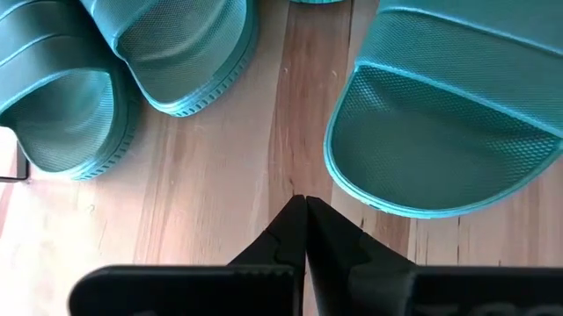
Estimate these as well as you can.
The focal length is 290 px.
Prompt: How far off is the spot at x=449, y=250 from whoever took this picture in cm? Answer in a sentence.
Response: That's 14.9 cm.

Prompt: Work out how far the spot at x=197, y=247 is from the camera's viewpoint. Report lengths in cm. Tell me briefly.
Response: About 18.9 cm from the camera.

Prompt: Let me know the depth of the spot at x=277, y=51. Report lengths in cm. Answer in a sentence.
Response: It's 19.5 cm away.

Prompt: what's the real distance the spot at x=43, y=17 to the spot at x=127, y=60
Report lengths in cm. Answer in a sentence.
Response: My estimate is 7.2 cm.

Prompt: I want to know how far the spot at x=449, y=250 is from the spot at x=197, y=247. Report lengths in cm. Tell me briefly.
Response: Around 15.0 cm, point to point.

Prompt: How much distance separates the camera from the spot at x=43, y=17 in cm? Tell me briefly.
Response: 20.3 cm, roughly.

